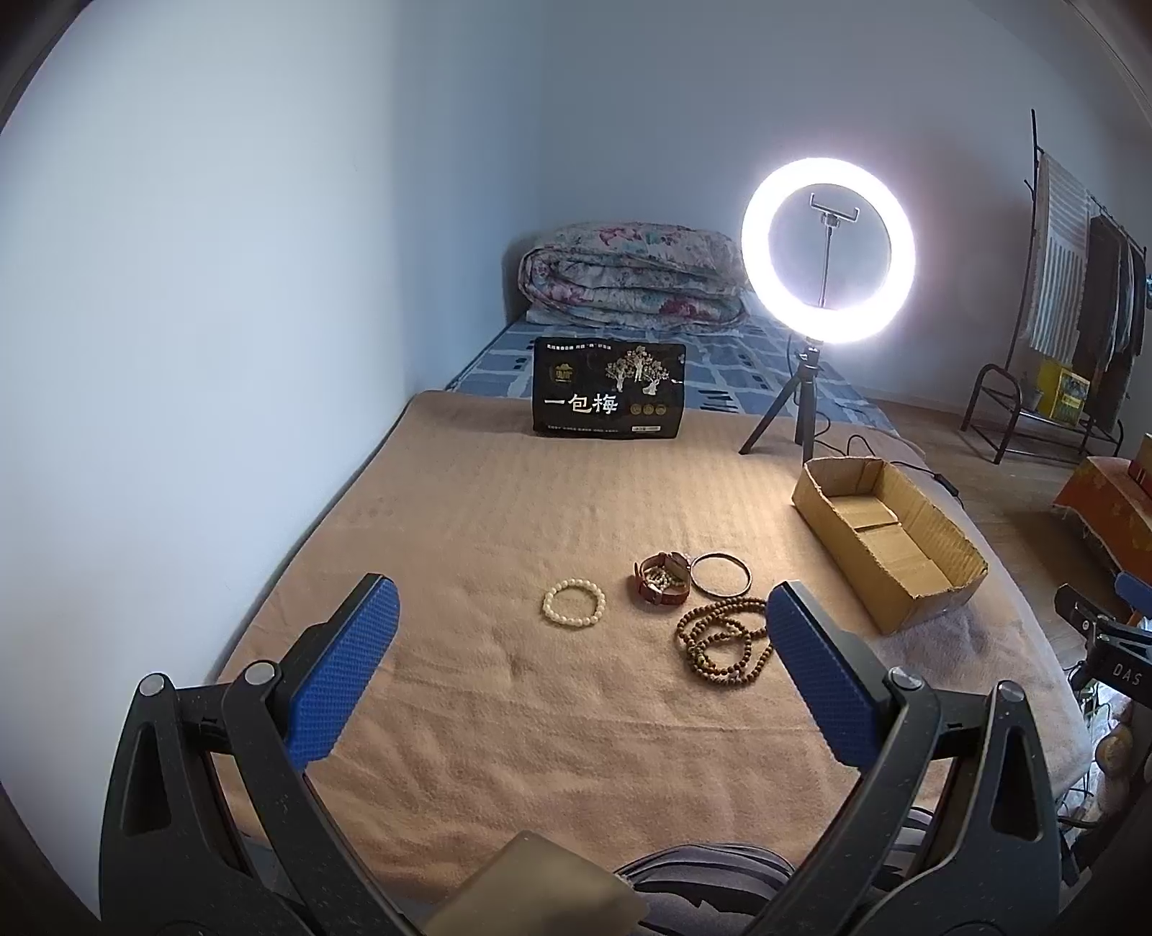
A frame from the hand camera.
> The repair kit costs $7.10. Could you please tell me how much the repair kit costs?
The repair kit costs $7.10.
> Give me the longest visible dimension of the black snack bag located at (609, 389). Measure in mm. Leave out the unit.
236
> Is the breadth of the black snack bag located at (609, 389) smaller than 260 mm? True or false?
true
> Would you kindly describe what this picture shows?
The picture shows a bed covered with a tan blanket, holding bracelets, beads, an open cardboard box, a black package, a lit ring light and a folded floral quilt, with gripper jaws in the foreground.
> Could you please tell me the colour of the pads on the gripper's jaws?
Blue
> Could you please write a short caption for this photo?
A gripper reaches over a bed where some jewellery lies near a glowing light.
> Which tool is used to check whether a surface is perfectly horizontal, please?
A spirit level
